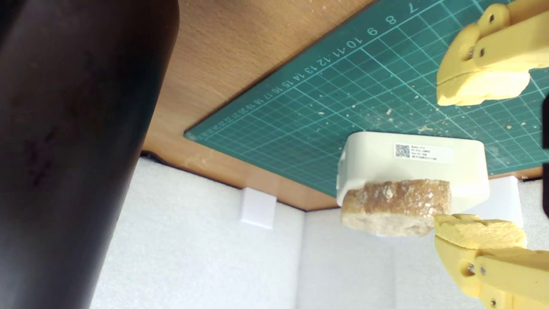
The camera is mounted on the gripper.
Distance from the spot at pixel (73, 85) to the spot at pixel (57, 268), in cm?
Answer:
6.7 centimeters
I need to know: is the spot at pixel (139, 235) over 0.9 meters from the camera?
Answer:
No
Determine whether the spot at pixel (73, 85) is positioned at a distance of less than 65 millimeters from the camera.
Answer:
No
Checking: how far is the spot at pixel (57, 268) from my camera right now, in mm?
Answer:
114 millimeters
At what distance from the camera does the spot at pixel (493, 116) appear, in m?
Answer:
0.294 meters
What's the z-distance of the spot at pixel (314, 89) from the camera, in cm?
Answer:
29.8 centimeters
